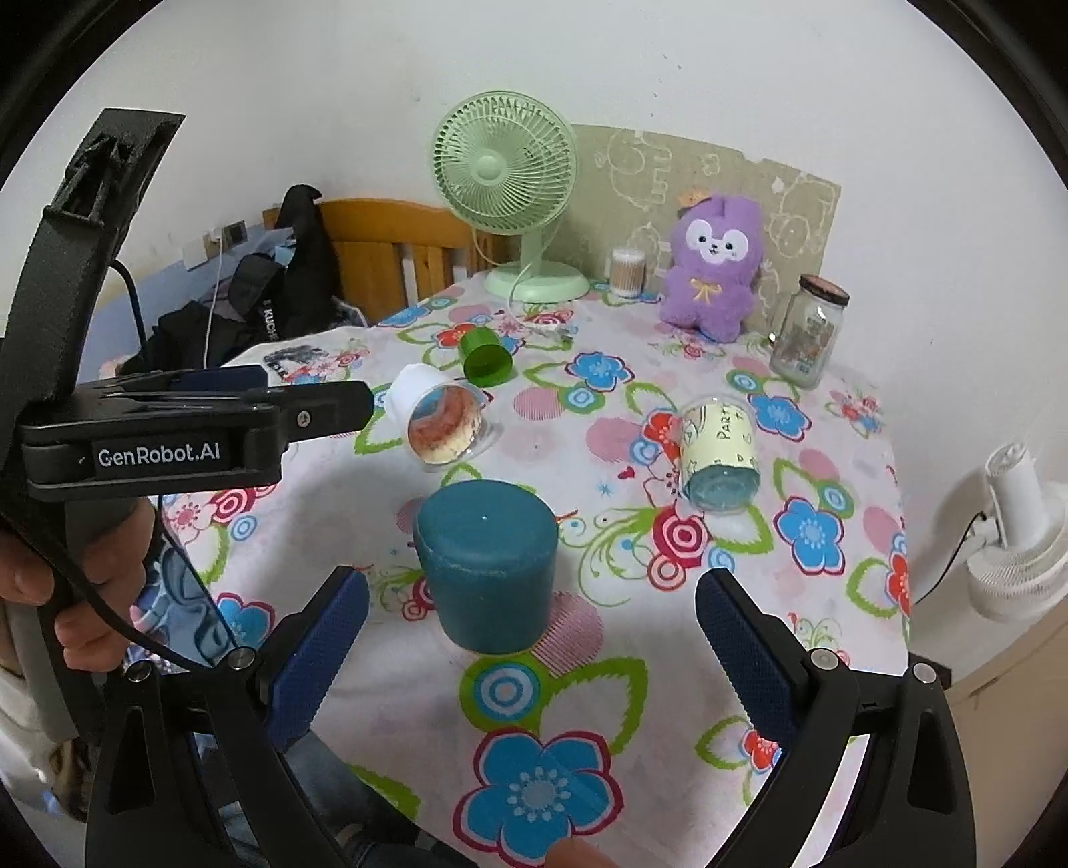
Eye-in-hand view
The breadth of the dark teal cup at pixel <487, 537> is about 6 cm.
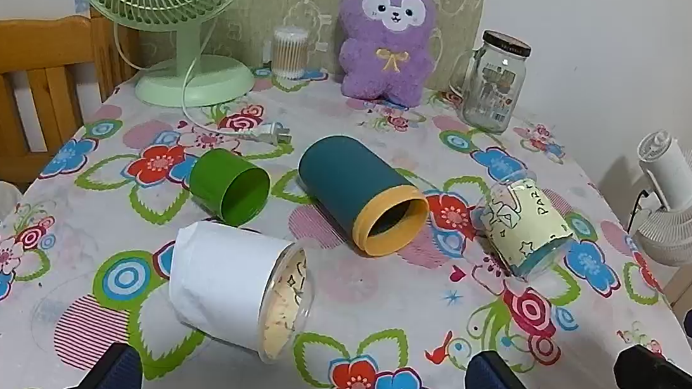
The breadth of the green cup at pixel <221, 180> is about 5 cm.
